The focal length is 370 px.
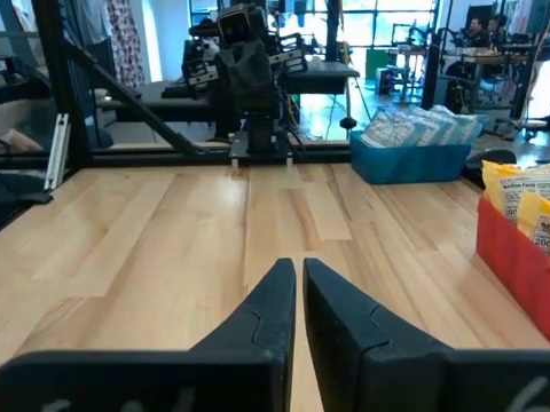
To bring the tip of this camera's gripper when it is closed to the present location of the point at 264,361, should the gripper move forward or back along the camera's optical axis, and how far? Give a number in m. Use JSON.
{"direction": "back", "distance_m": 0.075}

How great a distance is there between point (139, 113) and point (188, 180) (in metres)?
0.173

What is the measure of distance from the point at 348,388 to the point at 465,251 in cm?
43.2

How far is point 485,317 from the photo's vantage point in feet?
1.117

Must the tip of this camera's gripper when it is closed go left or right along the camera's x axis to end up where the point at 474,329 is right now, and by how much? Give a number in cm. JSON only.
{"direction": "right", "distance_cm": 16.7}

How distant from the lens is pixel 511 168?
1.274ft

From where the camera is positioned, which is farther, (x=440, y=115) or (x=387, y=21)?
(x=387, y=21)

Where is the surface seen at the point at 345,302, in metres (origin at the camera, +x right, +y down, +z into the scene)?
(0.014, 0.020, 0.077)

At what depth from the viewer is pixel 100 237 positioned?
473 mm

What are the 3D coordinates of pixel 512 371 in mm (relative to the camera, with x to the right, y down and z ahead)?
(23, 16, 36)

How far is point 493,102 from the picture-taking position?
4004mm

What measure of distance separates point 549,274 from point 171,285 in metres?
0.342

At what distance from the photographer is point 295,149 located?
2.490 ft

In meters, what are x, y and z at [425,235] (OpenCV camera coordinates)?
(0.193, 0.038, 0.480)

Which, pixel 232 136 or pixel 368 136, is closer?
pixel 368 136

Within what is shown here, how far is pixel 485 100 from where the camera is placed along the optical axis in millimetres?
4017

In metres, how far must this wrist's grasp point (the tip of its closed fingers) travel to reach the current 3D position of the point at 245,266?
0.311

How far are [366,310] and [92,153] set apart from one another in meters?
0.791

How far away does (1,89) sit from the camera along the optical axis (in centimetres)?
71.5

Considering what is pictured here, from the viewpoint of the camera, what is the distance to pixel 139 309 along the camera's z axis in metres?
0.346

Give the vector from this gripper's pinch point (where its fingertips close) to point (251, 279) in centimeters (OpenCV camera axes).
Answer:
(-3.3, 5.9, 28.2)

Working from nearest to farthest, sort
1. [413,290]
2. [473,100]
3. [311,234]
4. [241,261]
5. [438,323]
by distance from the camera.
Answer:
[438,323], [413,290], [241,261], [311,234], [473,100]

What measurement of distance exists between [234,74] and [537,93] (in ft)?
14.314

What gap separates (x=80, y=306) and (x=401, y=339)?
36.4 cm

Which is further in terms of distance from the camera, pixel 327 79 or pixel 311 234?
pixel 327 79

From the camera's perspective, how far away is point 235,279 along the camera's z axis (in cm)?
39.1

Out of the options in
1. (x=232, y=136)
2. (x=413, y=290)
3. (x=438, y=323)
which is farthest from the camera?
(x=232, y=136)
